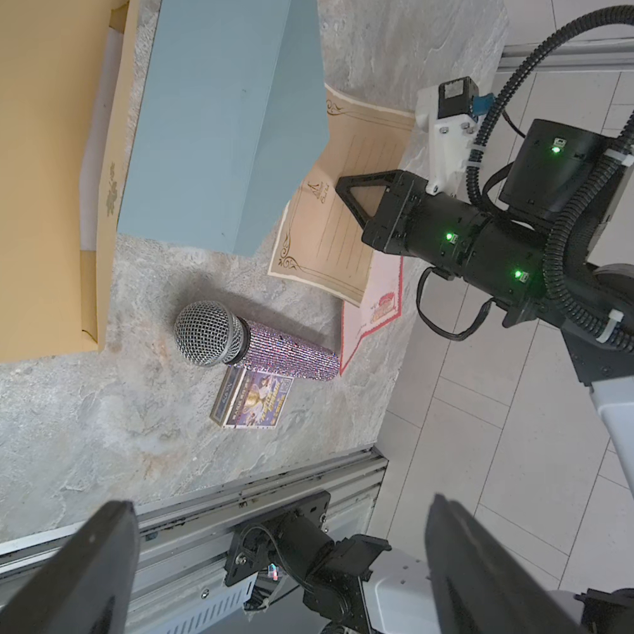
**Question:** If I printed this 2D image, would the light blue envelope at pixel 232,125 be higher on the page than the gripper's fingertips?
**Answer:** yes

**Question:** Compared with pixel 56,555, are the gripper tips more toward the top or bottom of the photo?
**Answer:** top

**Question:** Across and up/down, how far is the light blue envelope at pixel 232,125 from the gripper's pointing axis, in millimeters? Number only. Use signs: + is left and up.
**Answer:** (41, 35)

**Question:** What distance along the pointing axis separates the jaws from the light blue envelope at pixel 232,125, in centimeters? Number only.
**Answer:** 29.2

